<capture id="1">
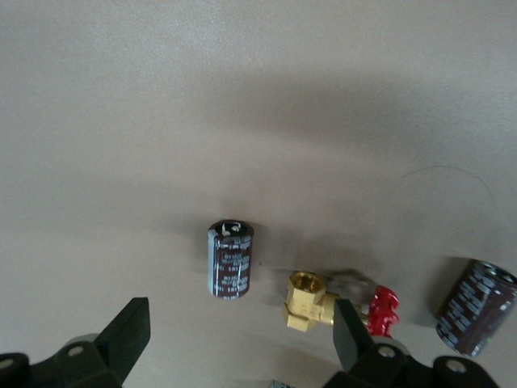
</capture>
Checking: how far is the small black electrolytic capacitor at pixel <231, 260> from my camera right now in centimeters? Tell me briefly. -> Around 20.0 cm.
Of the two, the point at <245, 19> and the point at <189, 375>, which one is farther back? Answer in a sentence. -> It's the point at <189, 375>.
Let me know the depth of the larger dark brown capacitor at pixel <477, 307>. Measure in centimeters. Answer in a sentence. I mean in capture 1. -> I'd estimate 21.0 cm.
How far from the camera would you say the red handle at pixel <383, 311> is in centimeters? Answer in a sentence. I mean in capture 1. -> It's roughly 19.8 cm from the lens.
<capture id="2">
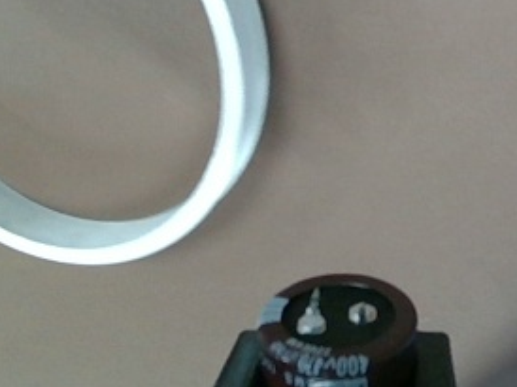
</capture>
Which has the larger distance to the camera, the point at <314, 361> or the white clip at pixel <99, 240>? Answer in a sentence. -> The white clip at pixel <99, 240> is farther.
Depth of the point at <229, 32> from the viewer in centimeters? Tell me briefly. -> Roughly 24.6 cm from the viewpoint.
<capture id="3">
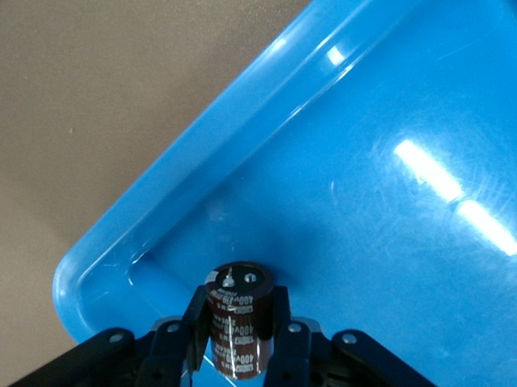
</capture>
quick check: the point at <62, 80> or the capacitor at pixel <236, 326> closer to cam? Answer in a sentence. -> I'd say the capacitor at pixel <236, 326>.
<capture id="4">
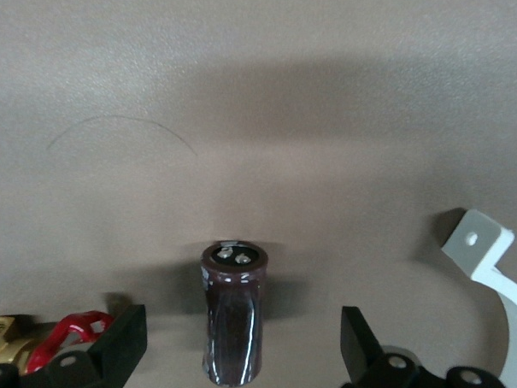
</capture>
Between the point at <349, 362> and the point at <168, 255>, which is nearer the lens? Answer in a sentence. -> The closer one is the point at <349, 362>.
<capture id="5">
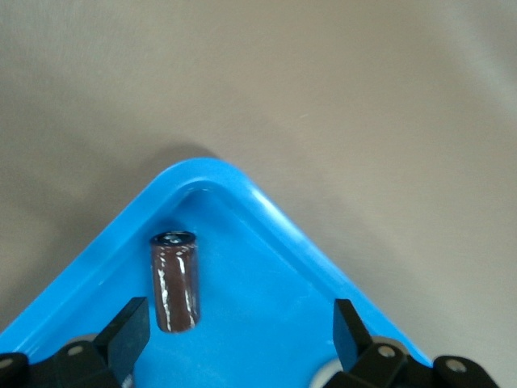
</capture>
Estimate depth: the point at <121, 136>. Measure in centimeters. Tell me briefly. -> 20.2 cm or so.
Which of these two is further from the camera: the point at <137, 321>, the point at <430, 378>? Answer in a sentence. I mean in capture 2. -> I think the point at <137, 321>.
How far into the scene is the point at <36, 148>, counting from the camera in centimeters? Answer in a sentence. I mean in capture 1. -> Its depth is about 21.1 cm.
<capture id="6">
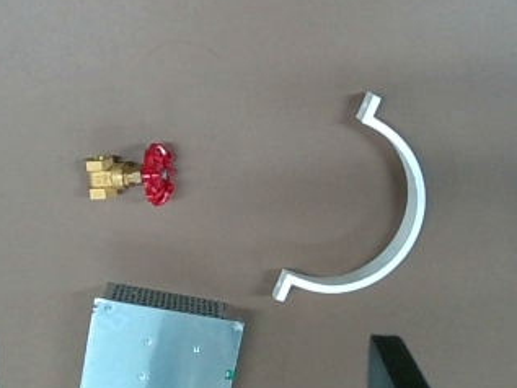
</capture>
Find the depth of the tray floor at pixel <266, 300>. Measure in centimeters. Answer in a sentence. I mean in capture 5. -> The depth is 24.7 cm.
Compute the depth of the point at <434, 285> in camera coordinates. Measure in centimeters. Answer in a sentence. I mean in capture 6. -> The point at <434, 285> sits about 60.4 cm away.
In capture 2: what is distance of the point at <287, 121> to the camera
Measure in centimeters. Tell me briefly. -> Depth: 28.0 cm.
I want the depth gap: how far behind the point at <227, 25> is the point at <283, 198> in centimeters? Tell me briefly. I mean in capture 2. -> 4.9 cm farther.
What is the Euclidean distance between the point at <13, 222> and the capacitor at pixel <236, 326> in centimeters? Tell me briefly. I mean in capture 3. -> roughly 14.6 cm
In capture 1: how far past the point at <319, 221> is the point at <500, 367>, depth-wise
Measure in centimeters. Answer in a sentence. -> My estimate is 3.7 cm.
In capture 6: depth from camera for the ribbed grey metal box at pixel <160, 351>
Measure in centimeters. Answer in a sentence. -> It's 55.5 cm away.
